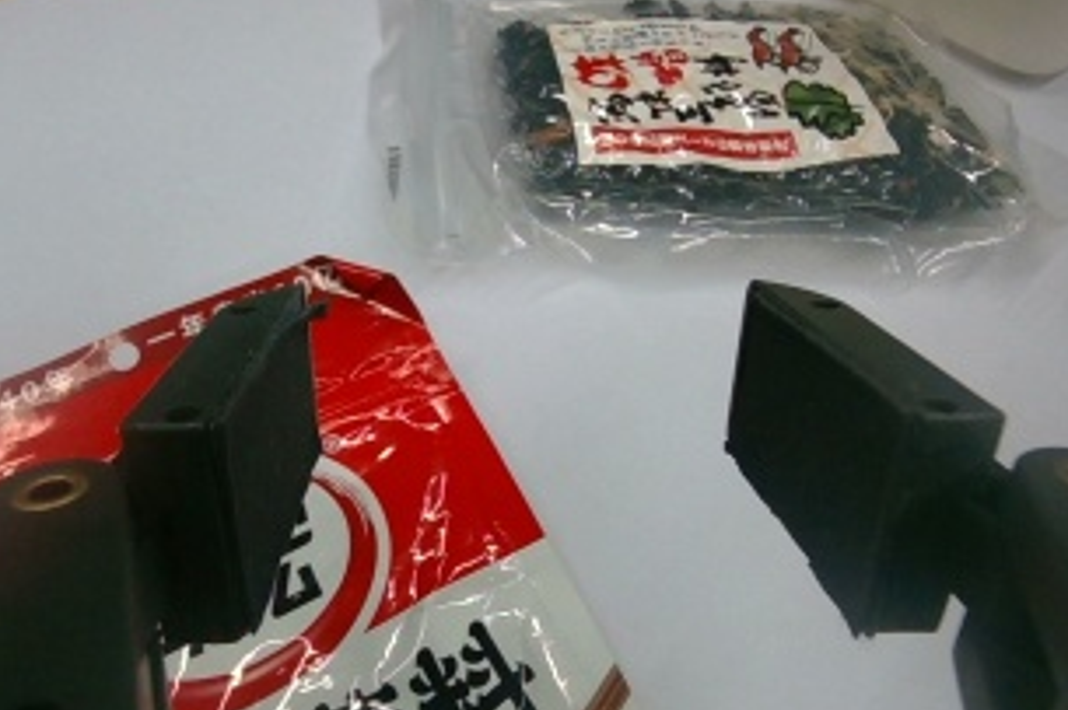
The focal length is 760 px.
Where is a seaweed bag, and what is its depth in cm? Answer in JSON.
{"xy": [607, 127], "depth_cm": 28.4}
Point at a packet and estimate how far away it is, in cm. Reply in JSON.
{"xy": [425, 680], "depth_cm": 17.3}
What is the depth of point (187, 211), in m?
0.274
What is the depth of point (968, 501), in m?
0.076
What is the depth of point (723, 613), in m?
0.195
